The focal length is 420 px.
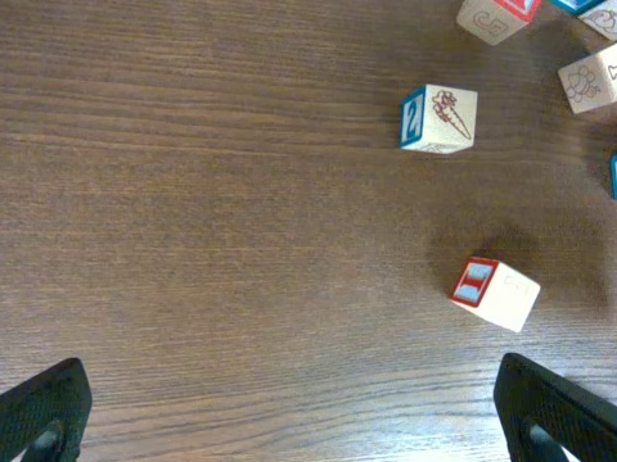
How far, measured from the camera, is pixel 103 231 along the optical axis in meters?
0.22

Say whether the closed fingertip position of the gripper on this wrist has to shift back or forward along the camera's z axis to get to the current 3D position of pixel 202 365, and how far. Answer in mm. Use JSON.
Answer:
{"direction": "forward", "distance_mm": 135}

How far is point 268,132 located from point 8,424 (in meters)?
0.19

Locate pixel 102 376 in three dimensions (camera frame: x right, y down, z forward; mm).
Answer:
(-111, 78, 219)

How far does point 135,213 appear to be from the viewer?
0.726 feet

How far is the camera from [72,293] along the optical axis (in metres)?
0.21

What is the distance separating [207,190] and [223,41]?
3.29 inches

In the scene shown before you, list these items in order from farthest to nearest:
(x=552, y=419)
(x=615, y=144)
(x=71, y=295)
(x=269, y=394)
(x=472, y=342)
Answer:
(x=615, y=144) → (x=472, y=342) → (x=269, y=394) → (x=71, y=295) → (x=552, y=419)

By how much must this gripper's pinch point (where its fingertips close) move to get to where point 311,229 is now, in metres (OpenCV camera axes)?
(0.006, -0.035, 0.147)

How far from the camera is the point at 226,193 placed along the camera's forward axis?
23.2 centimetres

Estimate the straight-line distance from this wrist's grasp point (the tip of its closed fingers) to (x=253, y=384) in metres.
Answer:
0.15

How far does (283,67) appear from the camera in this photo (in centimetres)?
23.7

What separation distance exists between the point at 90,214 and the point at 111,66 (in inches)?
3.16

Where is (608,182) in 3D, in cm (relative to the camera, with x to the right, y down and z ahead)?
(20.2, -3.2, 28.5)

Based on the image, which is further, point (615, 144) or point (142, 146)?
point (615, 144)

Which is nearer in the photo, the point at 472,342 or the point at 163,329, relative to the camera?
the point at 163,329

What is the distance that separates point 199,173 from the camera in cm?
22.8

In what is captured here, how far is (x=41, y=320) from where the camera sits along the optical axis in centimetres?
21.2

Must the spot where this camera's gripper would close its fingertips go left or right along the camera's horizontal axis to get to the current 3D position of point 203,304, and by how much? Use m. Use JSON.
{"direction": "left", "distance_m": 0.054}

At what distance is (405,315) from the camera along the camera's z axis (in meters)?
0.26

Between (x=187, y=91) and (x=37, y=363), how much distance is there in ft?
0.54

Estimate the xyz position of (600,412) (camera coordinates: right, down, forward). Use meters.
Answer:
(0.047, 0.029, 0.068)

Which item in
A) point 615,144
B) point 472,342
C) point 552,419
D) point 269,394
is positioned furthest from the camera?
point 615,144

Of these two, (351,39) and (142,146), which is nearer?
(142,146)

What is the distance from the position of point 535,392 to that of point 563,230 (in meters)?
0.23

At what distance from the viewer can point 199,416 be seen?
230 mm

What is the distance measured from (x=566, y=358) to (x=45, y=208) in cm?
33.0
